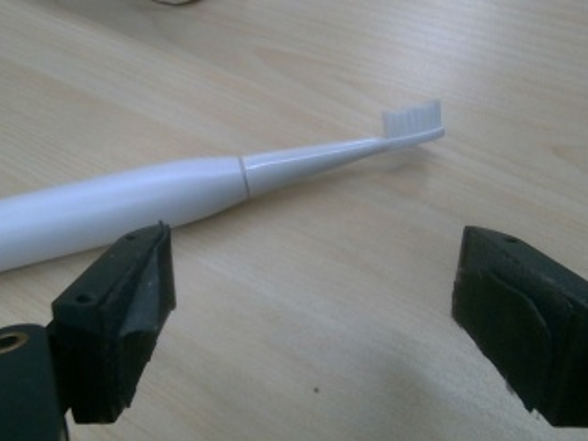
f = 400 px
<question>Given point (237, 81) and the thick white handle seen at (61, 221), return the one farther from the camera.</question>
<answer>point (237, 81)</answer>
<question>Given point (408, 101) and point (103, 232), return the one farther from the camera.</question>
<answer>point (408, 101)</answer>
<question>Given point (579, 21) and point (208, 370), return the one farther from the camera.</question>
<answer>point (579, 21)</answer>
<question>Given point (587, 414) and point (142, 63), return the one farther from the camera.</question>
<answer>point (142, 63)</answer>
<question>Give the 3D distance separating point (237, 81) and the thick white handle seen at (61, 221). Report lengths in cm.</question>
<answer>10.6 cm</answer>
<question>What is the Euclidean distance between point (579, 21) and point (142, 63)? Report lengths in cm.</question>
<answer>23.1 cm</answer>
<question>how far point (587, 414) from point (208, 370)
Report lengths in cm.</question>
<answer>9.7 cm</answer>
